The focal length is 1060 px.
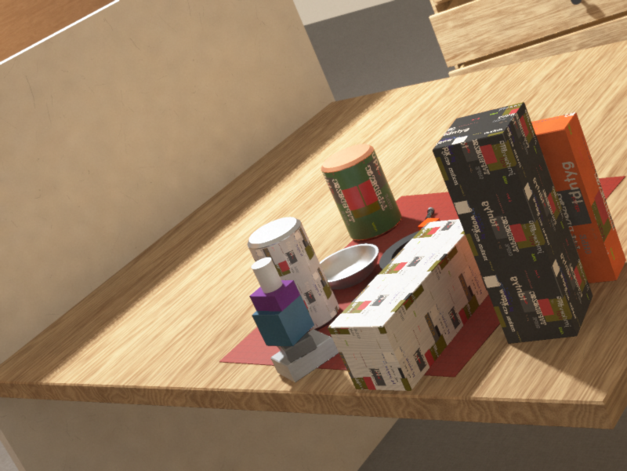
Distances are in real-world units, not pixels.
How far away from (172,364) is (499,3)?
1.65 meters

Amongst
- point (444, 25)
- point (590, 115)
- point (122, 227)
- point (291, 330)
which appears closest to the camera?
point (291, 330)

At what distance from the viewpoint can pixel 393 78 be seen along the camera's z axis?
4.80 m

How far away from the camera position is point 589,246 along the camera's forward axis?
1025 millimetres

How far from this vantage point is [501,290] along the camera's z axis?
3.218 ft

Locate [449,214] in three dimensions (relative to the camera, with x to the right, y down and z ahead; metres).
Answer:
(0.174, -0.027, 1.351)

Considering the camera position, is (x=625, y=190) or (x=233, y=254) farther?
(x=233, y=254)

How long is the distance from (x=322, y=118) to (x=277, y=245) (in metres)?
0.91

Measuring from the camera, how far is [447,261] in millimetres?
1061

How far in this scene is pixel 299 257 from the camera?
117.2cm

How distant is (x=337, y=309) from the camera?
121.3 centimetres

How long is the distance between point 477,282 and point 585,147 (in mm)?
183

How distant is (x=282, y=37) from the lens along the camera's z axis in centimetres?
203.5

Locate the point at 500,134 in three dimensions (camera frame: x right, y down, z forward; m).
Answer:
(0.160, -0.086, 0.902)

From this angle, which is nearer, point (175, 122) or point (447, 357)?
point (447, 357)

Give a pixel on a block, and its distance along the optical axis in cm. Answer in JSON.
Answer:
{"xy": [306, 360], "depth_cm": 111.2}

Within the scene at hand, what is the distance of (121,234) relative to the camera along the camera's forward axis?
5.615 feet

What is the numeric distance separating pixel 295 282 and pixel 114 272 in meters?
0.60
